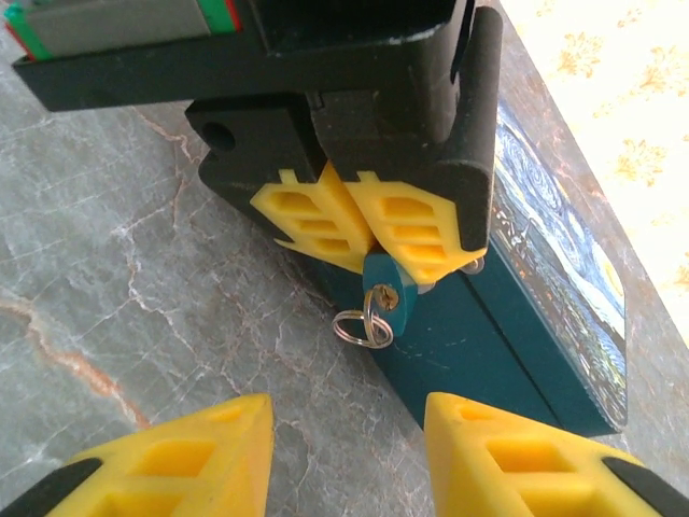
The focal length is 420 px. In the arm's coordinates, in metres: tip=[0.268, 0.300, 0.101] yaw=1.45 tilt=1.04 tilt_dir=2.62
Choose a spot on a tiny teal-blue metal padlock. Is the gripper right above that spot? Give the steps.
Tiny teal-blue metal padlock: at (389, 305)
Spot straight below the gripper: (222, 434)
Error right in the picture ≈ 0.015 m
Error up in the picture ≈ 0.029 m
Picture right, in the arm's axes = (cos(yaw), sin(yaw)) = (cos(1.45), sin(1.45)) = (0.121, 0.993)
Picture up, in the arm's axes = (-sin(yaw), cos(yaw)) = (-0.993, 0.121)
Move = error right × picture right + error up × picture up = 0.015 × (0.121, 0.993) + 0.029 × (-0.993, 0.121) = (-0.027, 0.018) m
Target = tip + move = (0.268, 0.300) + (-0.027, 0.018) = (0.241, 0.318) m
Distance to move = √((-0.027)² + 0.018²) = 0.032 m
Lined up (within 0.02 m)? 0.032 ≥ 0.02, so no
